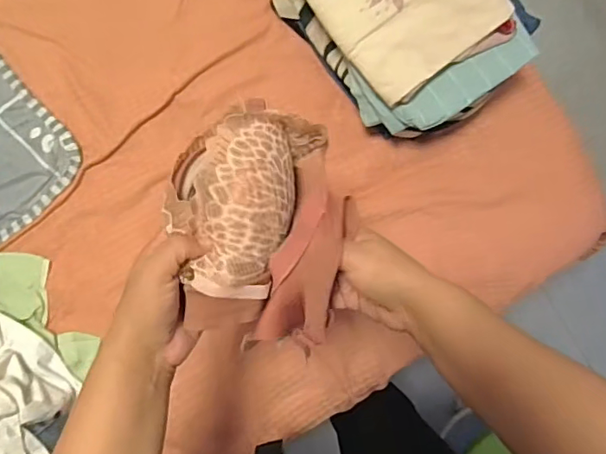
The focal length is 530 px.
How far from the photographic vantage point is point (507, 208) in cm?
80.0

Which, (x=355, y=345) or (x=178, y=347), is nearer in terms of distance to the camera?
(x=178, y=347)

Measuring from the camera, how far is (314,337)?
0.438 metres

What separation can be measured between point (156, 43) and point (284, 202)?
1.627 feet

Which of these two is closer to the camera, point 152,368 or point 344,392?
point 152,368

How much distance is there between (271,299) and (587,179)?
629 millimetres

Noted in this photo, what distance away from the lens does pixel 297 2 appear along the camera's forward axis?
73.5 cm

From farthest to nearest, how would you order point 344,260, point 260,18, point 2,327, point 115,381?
point 260,18
point 2,327
point 344,260
point 115,381

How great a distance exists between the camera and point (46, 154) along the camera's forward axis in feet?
2.394

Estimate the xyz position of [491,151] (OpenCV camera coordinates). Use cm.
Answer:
(28.2, -11.5, 79.3)

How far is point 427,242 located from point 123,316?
50.3 centimetres

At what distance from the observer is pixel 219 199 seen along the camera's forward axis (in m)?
0.389

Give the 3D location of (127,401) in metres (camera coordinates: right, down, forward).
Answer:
(-0.124, 0.122, 0.371)

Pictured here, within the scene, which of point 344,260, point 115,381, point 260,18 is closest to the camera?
point 115,381

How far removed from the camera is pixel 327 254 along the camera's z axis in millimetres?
424

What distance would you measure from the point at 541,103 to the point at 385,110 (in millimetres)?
279

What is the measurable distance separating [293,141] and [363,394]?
1.607 feet

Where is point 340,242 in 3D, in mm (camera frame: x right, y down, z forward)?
(29, 12, 426)

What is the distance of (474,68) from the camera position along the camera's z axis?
2.260 ft

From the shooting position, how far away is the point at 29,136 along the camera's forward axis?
732 mm

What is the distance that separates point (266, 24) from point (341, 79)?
0.144 meters

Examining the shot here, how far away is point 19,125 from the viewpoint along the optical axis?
73.4 cm

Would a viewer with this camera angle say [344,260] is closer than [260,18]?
Yes
